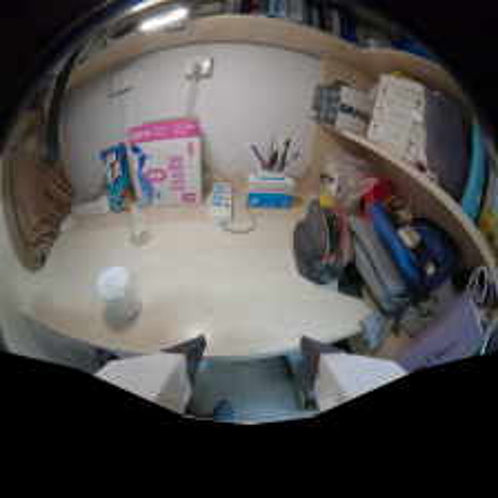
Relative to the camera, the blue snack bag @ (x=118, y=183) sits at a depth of 489 millimeters.
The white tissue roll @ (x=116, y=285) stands 76 millimeters high.
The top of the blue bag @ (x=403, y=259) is 167 millimeters above the tabletop.
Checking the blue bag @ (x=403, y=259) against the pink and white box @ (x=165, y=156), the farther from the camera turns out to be the pink and white box.
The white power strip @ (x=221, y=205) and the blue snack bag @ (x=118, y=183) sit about 349 millimeters from each other.
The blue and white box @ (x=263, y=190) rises 100 millimeters from the tabletop.
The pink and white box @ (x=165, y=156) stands 265 millimeters high.
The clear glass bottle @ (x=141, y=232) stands 109 millimeters high.
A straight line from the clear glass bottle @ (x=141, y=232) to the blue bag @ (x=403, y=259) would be 576 millimeters long.
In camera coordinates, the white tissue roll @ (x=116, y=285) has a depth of 273 millimeters.
